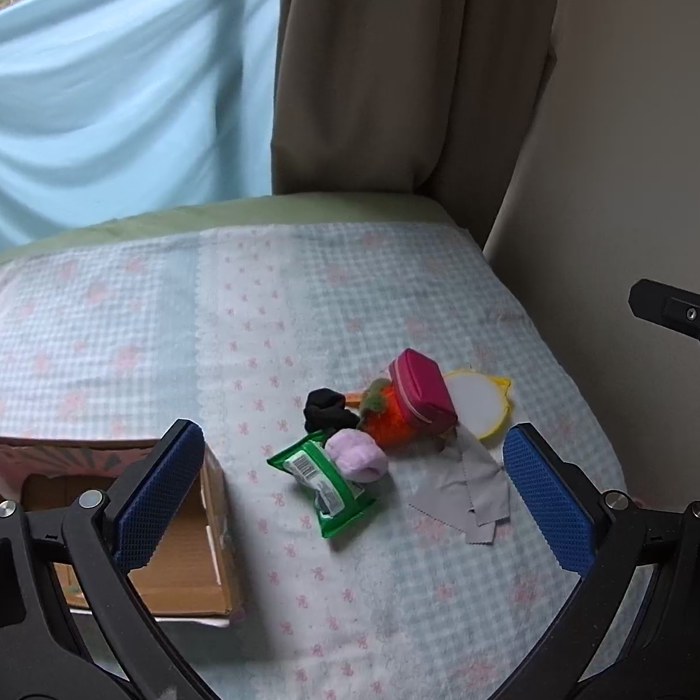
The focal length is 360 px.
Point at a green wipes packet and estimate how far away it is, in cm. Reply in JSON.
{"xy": [323, 486], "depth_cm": 33.2}
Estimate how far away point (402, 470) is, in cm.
39.1
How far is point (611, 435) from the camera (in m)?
0.54
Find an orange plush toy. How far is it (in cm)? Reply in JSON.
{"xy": [387, 423], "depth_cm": 38.1}
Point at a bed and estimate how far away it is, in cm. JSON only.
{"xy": [65, 328], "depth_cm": 44.3}
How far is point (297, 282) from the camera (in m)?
0.56
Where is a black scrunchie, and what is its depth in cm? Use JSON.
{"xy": [327, 408], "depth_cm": 39.2}
